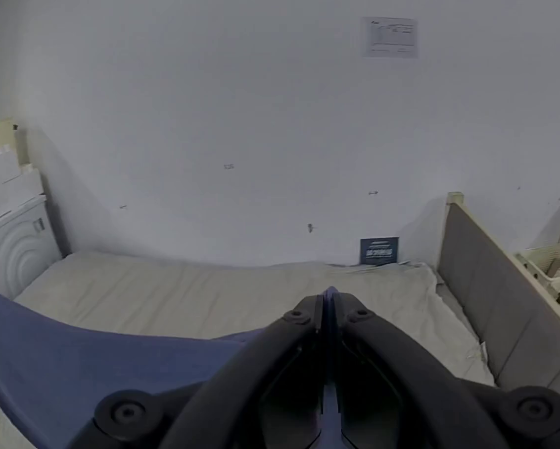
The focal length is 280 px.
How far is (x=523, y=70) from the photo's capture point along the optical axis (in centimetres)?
75.5

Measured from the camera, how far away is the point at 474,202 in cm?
106.3

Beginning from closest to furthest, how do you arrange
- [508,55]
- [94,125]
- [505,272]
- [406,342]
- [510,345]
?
[406,342] < [510,345] < [505,272] < [508,55] < [94,125]

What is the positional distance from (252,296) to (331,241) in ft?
1.398

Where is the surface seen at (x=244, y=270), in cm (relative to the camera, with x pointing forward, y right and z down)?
(129.7, -16.5, 21.2)

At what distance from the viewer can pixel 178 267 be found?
1351 mm

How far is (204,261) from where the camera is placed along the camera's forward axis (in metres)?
1.395

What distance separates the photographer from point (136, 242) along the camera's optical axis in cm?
145.0

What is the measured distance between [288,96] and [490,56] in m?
0.883

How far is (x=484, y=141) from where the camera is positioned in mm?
941

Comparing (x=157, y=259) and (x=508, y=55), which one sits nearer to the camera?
(x=508, y=55)

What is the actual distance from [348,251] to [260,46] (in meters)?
0.953

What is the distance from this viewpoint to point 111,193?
4.438 feet

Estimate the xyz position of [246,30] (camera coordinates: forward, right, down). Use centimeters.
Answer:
(92.2, -16.3, -74.0)

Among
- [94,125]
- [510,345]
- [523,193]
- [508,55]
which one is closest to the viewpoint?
[510,345]

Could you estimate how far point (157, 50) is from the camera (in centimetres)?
100.4

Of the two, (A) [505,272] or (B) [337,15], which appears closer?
(A) [505,272]

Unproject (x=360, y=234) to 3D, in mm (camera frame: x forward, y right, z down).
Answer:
(1215, 355, 48)

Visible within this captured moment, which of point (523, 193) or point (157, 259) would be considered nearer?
point (523, 193)

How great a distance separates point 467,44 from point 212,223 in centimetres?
136.8

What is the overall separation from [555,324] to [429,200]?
2.661 ft

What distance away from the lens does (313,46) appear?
2.992 feet

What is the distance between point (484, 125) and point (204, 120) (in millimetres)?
1201
